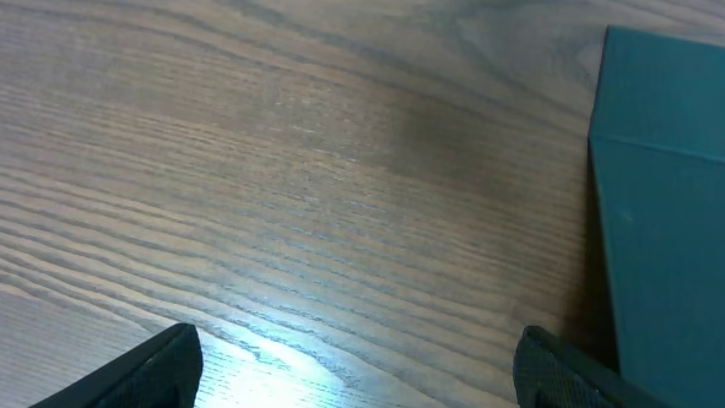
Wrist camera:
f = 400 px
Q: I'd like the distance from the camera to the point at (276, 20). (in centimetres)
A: Maybe 27.7 cm.
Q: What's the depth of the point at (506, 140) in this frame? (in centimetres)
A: Maybe 26.8 cm.
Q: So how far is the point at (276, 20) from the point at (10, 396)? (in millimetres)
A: Somewhere around 309 mm.
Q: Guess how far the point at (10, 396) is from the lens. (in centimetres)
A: The depth is 25.5 cm.
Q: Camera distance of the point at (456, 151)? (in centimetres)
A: It's about 26.7 cm away.
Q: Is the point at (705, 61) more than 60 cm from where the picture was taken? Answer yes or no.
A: no
